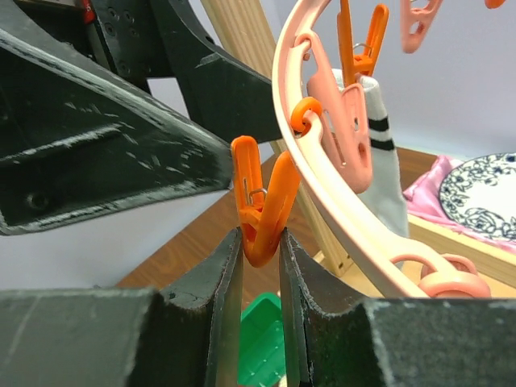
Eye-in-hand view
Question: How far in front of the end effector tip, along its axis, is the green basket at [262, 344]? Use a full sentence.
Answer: Along where the gripper points, the separation between its tips and the green basket at [262, 344] is 5.6 centimetres.

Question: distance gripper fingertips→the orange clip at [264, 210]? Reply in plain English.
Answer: Distance from the fingertips to the orange clip at [264, 210]: 2.4 centimetres.

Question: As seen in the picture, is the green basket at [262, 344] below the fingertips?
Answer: Yes.

